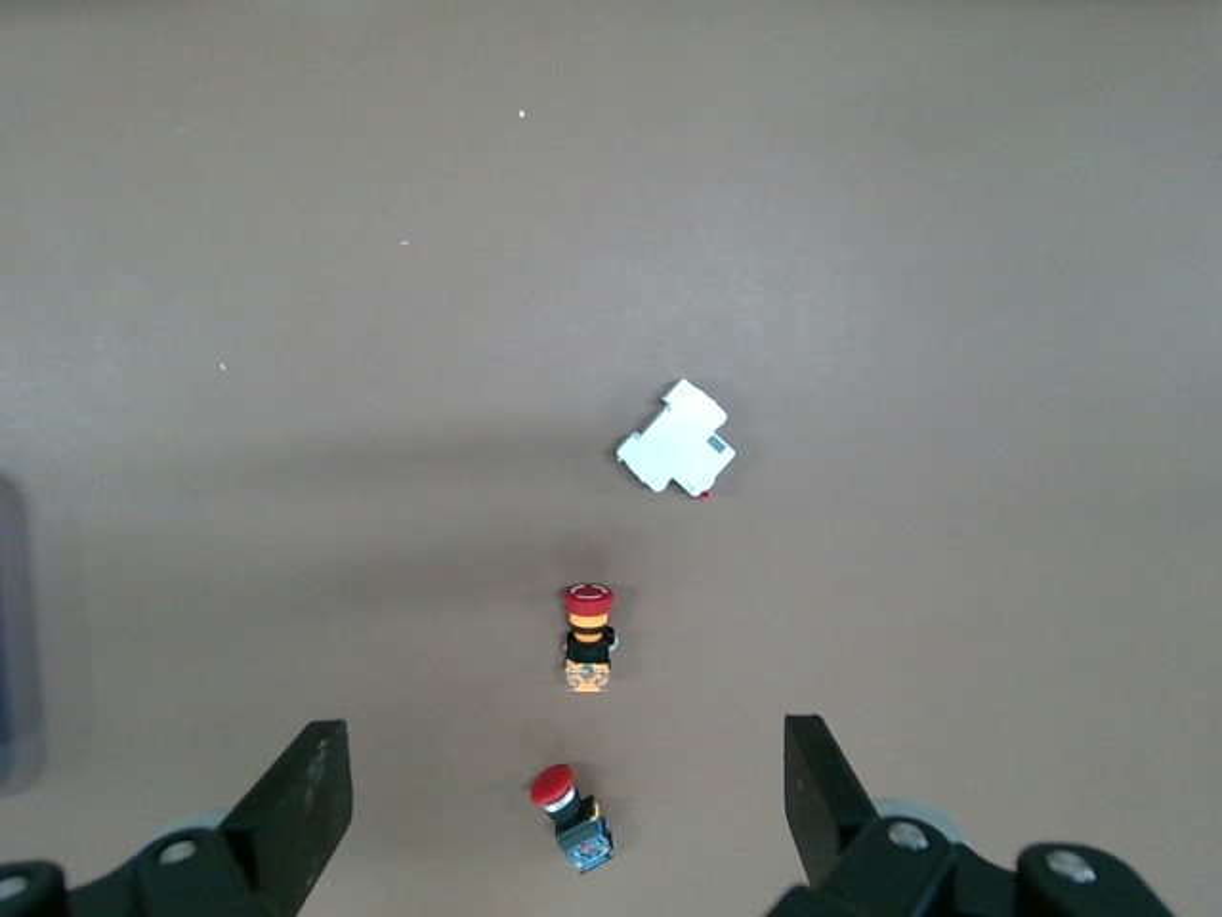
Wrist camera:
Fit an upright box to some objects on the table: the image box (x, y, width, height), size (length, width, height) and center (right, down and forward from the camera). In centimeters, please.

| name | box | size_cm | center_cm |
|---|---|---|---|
| toy figurine | [563, 583, 56, 110] | [7.9, 3.6, 2.9] | [-1.6, 13.7, 57.0] |
| toy figurine | [531, 764, 84, 111] | [8.3, 3.9, 3.0] | [-2.9, 28.3, 58.5] |

